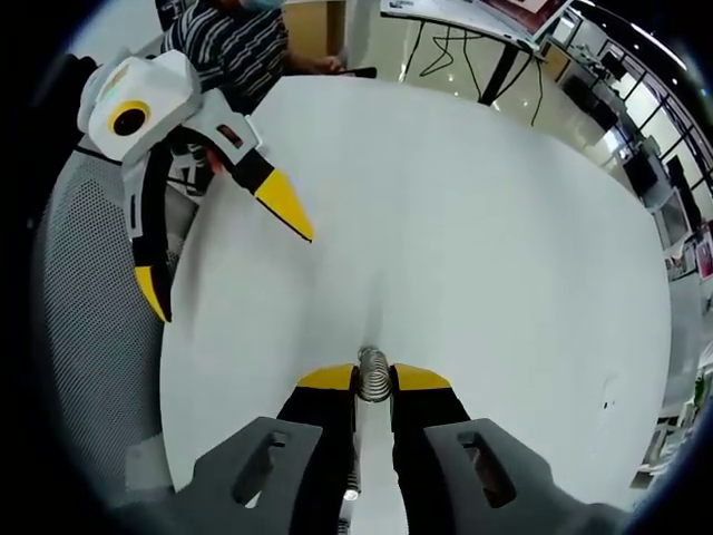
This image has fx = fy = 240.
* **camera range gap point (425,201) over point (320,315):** 4.1cm
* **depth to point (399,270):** 20.3cm
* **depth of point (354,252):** 20.6cm
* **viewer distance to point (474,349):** 18.4cm
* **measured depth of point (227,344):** 17.2cm
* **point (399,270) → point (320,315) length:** 7.8cm
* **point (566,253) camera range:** 22.4cm
